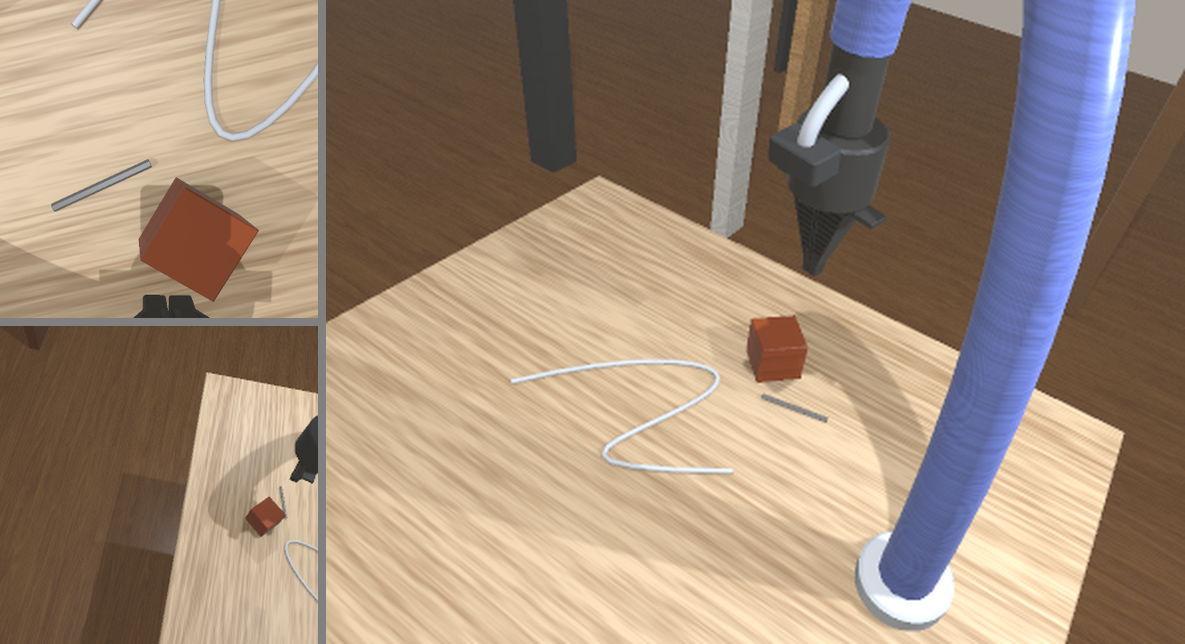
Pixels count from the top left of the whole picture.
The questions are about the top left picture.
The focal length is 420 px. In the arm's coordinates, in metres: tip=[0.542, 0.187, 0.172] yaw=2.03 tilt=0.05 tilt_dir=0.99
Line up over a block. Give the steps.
Block: at (195, 240)
Going straight down, the gripper lands at: (146, 216)
Error right in the picture: about 0.029 m
Error up in the picture: about -0.003 m
Picture right, in the arm's axes = (cos(yaw), sin(yaw)) = (cos(2.03), sin(2.03)) = (-0.443, 0.896)
Picture up, in the arm's axes = (-sin(yaw), cos(yaw)) = (-0.896, -0.443)
Move = error right * picture right + error up * picture up = 0.029 * (-0.443, 0.896) + (-0.003) * (-0.896, -0.443) = (-0.010, 0.027) m
Target = tip + move = (0.542, 0.187) + (-0.010, 0.027) = (0.532, 0.214) m
Length of the move = sqrt((-0.010)^2 + 0.027^2) = 0.029 m
Lined up already (within 0.02 m)? 0.029 >= 0.02, so no
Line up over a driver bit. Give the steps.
Driver bit: at (101, 185)
Going straight down, the gripper lands at: (146, 216)
Error right in the picture: about -0.034 m
Error up in the picture: about 0.024 m
Picture right, in the arm's axes = (cos(yaw), sin(yaw)) = (cos(2.03), sin(2.03)) = (-0.443, 0.896)
Picture up, in the arm's axes = (-sin(yaw), cos(yaw)) = (-0.896, -0.443)
Move = error right * picture right + error up * picture up = -0.034 * (-0.443, 0.896) + 0.024 * (-0.896, -0.443) = (-0.006, -0.041) m
Target = tip + move = (0.542, 0.187) + (-0.006, -0.041) = (0.536, 0.146) m
Length of the move = sqrt((-0.006)^2 + (-0.041)^2) = 0.041 m
Lined up already (within 0.02 m)? 0.041 >= 0.02, so no
